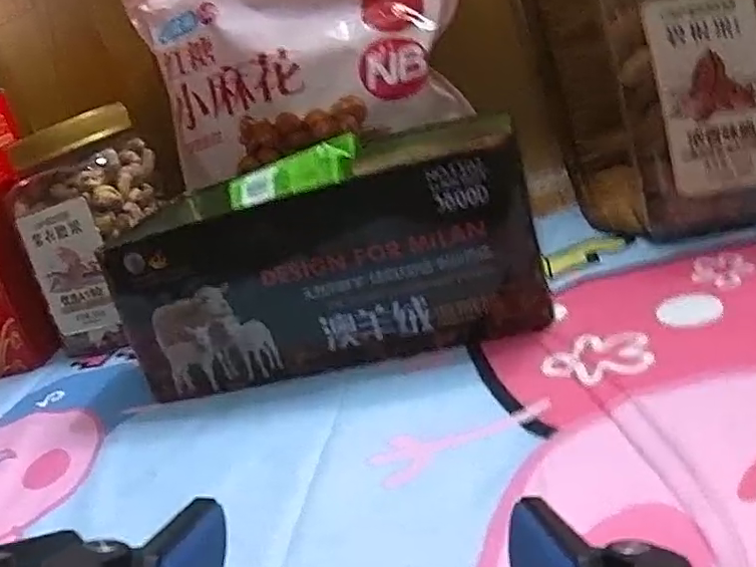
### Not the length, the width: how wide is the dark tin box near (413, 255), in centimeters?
7.5 cm.

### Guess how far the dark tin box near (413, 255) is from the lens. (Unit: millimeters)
294 mm.

